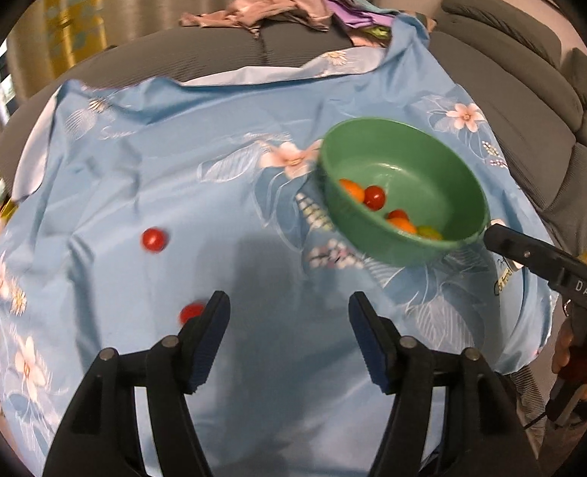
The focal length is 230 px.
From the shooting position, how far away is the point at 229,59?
1.316ft

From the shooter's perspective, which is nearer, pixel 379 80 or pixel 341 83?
pixel 341 83

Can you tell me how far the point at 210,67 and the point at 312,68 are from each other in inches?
9.31

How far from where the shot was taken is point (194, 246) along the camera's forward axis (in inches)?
9.18

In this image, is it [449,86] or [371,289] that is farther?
[449,86]

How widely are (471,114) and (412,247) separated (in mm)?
566

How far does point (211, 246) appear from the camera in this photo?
0.770 feet

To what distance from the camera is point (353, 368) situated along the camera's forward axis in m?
0.149

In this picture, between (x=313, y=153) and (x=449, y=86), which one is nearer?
(x=313, y=153)

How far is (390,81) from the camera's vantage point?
50.6cm

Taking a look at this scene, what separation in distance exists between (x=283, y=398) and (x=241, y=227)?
0.175 m

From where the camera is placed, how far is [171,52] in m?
0.330

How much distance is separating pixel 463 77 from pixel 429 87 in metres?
0.143

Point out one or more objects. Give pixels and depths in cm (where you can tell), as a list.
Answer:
- grey sofa (520, 114)
- blue floral cloth (177, 170): 26.4 cm

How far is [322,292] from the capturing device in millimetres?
205

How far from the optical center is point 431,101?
490 millimetres

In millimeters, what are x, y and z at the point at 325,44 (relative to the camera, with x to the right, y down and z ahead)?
(85, -509, 452)

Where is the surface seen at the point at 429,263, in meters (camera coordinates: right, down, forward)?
(0.157, 0.029, 0.235)
